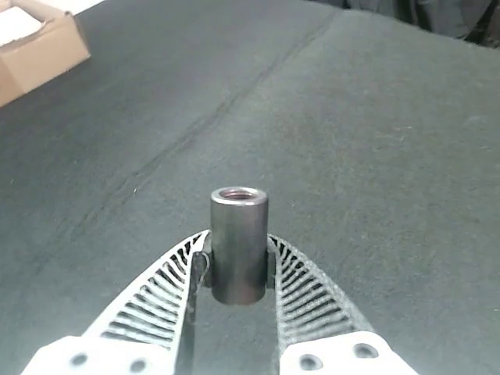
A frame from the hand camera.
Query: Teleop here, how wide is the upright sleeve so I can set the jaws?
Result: 1.9 cm.
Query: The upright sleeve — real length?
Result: 4.0 cm.
